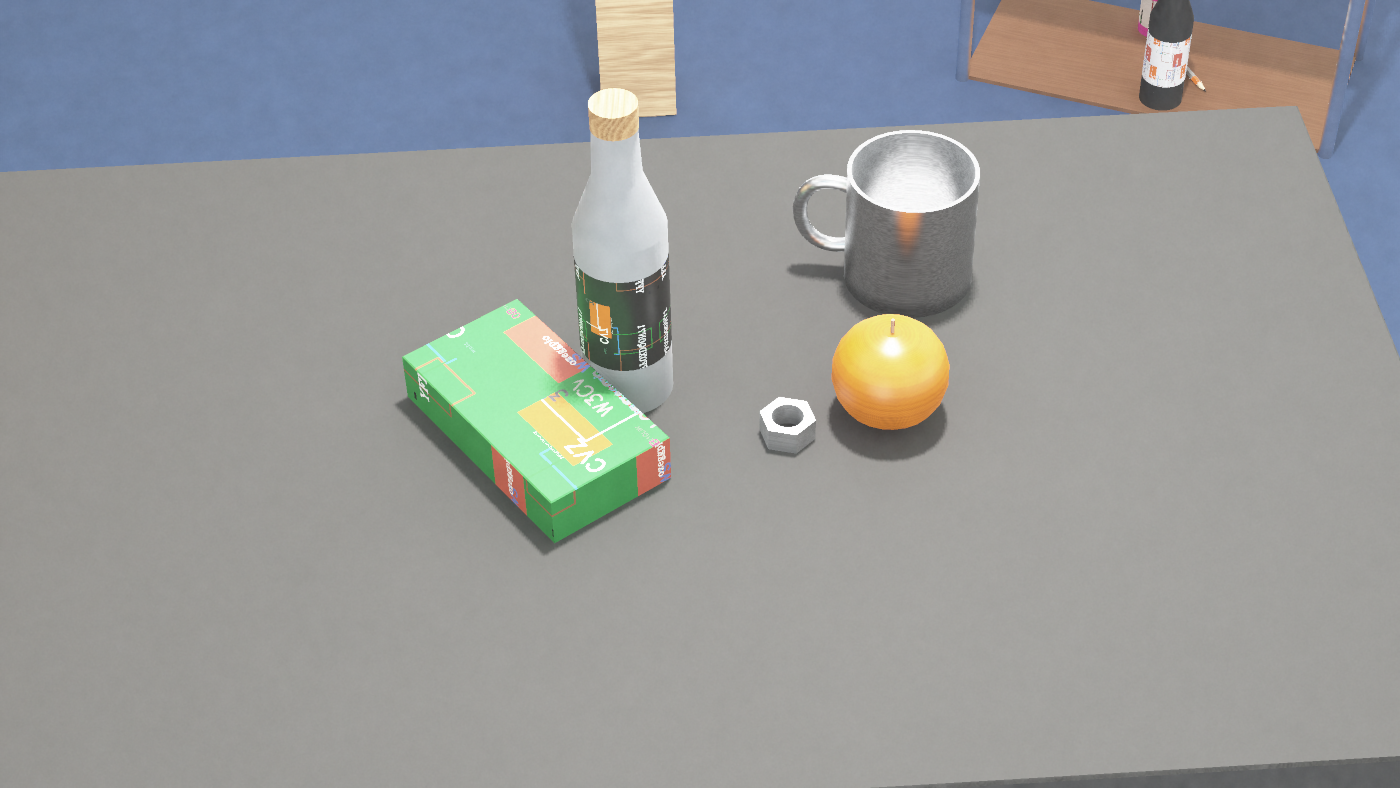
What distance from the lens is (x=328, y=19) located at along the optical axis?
349.2 centimetres

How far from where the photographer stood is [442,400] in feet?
4.910

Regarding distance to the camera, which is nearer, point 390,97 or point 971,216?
point 971,216

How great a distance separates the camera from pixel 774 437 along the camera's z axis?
1.497m

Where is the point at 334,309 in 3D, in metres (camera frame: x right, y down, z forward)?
(-0.252, -0.058, 1.612)

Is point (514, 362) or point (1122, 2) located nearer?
point (514, 362)

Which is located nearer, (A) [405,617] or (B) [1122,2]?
(A) [405,617]

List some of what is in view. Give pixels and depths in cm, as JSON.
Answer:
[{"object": "box", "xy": [537, 419], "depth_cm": 147.6}, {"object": "nut", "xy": [789, 415], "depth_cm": 151.7}]

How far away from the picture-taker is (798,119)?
3.293 meters

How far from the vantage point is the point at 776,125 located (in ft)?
10.773

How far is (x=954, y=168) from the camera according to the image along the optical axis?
1.596 meters

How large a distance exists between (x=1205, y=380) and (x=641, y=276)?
1.272 ft

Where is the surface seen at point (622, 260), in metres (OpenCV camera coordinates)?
(-0.048, -0.082, 1.439)

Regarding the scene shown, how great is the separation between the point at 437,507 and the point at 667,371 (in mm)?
176

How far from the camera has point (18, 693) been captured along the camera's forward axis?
1371 mm

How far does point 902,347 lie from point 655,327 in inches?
6.20

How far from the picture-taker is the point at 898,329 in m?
1.482

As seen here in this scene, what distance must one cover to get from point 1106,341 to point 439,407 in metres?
0.450
